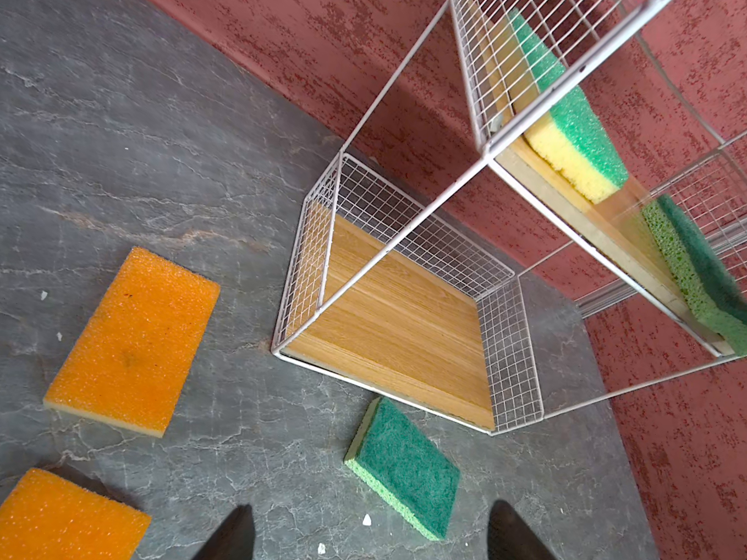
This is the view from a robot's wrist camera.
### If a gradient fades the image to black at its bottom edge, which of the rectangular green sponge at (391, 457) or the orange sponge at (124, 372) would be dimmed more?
the rectangular green sponge

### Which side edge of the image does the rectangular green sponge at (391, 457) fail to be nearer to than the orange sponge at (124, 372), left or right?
left

